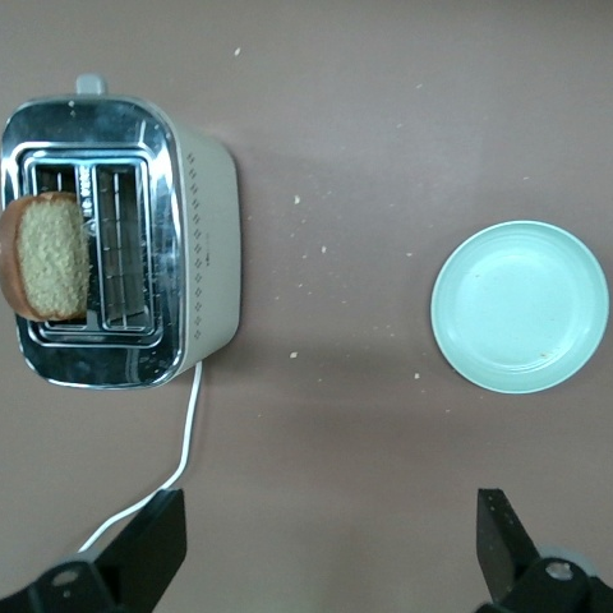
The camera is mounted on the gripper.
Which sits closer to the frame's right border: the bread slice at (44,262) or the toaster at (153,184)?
the toaster

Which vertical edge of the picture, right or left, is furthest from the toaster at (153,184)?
right

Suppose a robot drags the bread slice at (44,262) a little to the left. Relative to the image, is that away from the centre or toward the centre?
away from the centre

